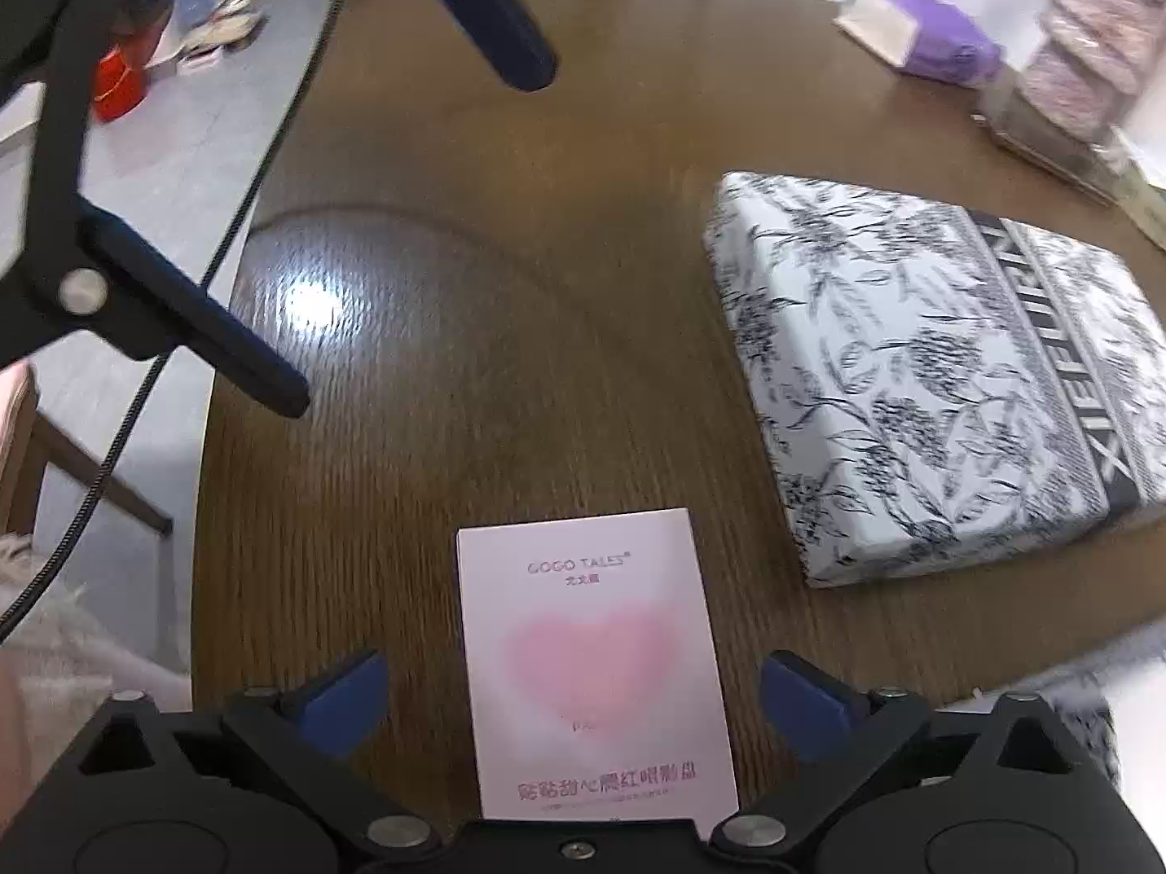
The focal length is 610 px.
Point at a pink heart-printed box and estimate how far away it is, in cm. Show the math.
Position in the image: (596, 665)
Edges: (469, 694), (717, 666)
Size in pixels = √((717 − 469)² + (694 − 666)²) = 250 px
Physical size ≈ 7.6 cm
Depth = focal length × physical size / size in pixels = 610 × 7.6 / 250 = 18.5 cm
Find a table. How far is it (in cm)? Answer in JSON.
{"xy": [437, 397], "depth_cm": 21.3}
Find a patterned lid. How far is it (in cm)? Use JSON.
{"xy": [959, 372], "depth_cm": 18.5}
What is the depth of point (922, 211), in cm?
22.2
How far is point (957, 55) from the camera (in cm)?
33.7
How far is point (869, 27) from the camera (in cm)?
35.9
